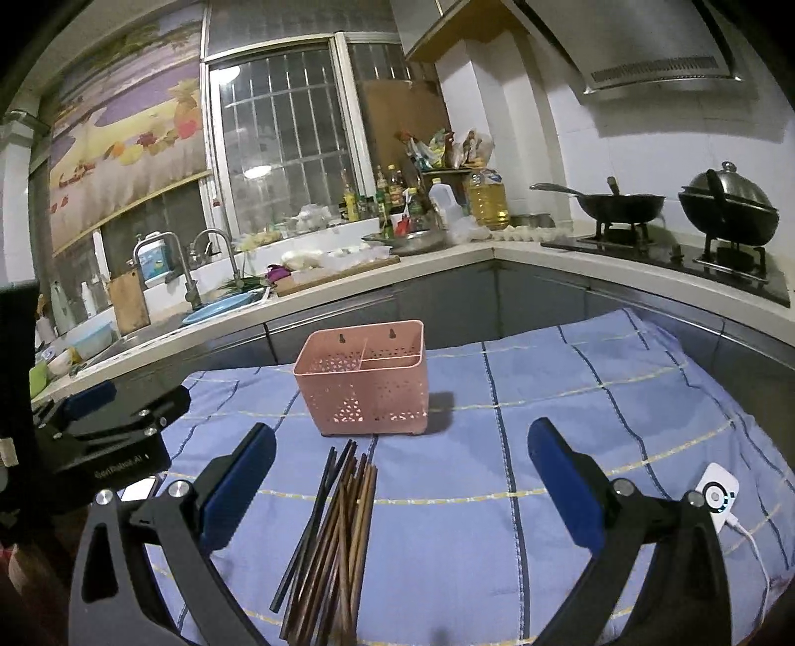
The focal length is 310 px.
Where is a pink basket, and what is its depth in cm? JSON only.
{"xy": [362, 377], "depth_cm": 35.0}
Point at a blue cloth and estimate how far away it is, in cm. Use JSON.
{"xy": [473, 557], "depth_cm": 21.5}
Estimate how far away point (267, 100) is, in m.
1.119
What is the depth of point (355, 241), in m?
1.296
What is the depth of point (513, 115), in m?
1.053
